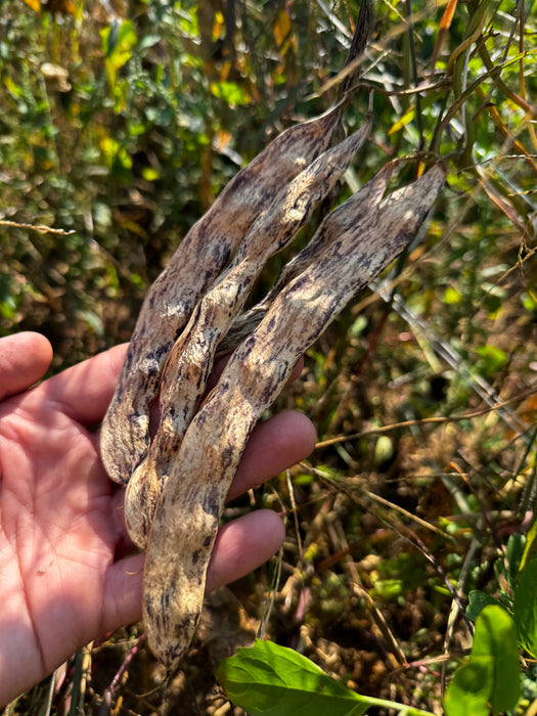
The estimate for the length of the dried bean pod at (250, 402) is 17.0 centimetres.
The dried bean pod at (250, 402) has a depth from the camera of 26.1 centimetres.
